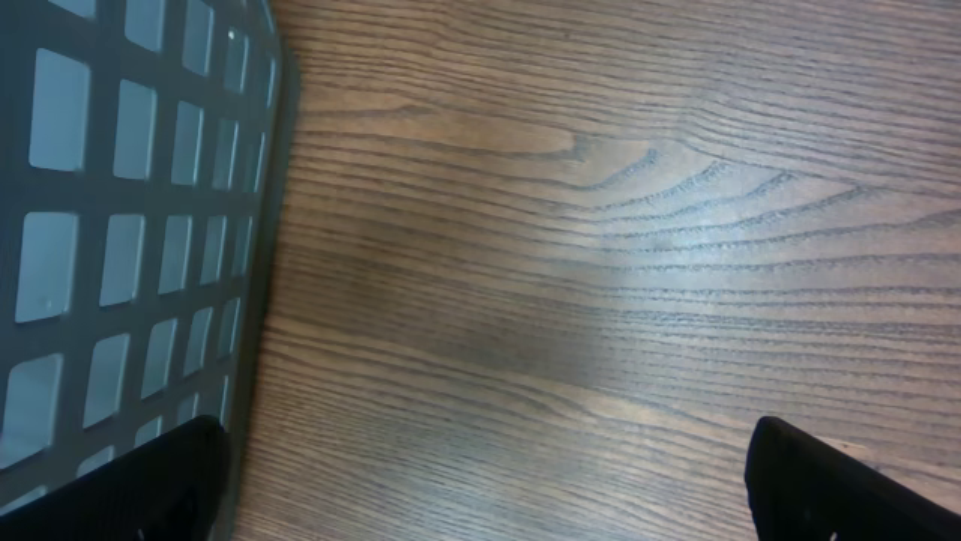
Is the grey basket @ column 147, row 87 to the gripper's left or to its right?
left
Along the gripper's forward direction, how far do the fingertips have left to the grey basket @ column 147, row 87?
0.077 meters
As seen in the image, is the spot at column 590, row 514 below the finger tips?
yes
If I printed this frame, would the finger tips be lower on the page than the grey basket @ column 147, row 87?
yes
